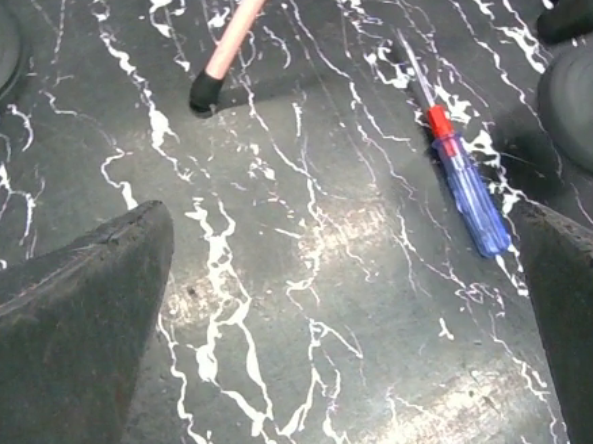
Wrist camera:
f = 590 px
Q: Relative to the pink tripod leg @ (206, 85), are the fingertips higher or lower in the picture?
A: lower
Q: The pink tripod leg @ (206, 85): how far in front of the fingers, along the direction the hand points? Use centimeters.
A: about 20.8 centimetres
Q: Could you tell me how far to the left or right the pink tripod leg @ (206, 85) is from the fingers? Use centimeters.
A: left by 10.0 centimetres
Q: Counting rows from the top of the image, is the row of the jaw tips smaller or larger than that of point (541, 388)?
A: smaller
